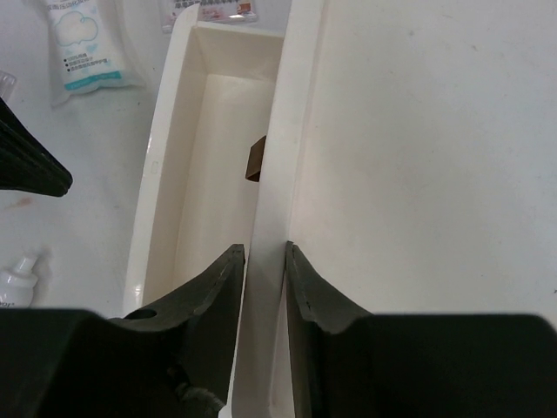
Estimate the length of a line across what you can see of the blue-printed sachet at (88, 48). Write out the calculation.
Real size ≈ 9.7 cm
Edges: (50, 53), (131, 44)
Size in the image = √((131 - 50)² + (53 - 44)²) = 81 px
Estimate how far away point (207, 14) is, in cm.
42.3
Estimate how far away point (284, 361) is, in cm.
14.4
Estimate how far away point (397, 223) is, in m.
0.165
